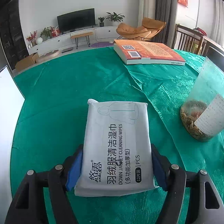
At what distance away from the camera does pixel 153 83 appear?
19.6 centimetres

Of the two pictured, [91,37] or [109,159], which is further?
[91,37]

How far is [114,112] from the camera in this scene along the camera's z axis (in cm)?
12.4

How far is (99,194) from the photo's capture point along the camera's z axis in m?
0.071

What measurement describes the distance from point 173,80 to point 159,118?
0.408 feet

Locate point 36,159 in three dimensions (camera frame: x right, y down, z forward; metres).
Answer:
(-0.105, 0.063, 0.108)

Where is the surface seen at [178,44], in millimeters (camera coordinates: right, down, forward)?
(1374, -1474, 1591)

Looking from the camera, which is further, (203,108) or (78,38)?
(78,38)

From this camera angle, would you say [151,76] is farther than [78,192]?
Yes

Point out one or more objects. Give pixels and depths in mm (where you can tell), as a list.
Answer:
- thick paperback book [149,52]: 260 mm
- wipes pack [117,146]: 97 mm
- jar [216,106]

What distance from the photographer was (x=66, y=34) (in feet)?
5.909

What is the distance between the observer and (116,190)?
2.83 inches

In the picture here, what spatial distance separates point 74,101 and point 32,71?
0.285 meters

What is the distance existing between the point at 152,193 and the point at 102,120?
10.1 centimetres

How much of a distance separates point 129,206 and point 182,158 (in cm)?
8.5

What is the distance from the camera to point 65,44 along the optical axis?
198.2 cm

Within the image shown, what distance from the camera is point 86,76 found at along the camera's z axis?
0.705 feet

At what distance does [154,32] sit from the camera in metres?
1.409
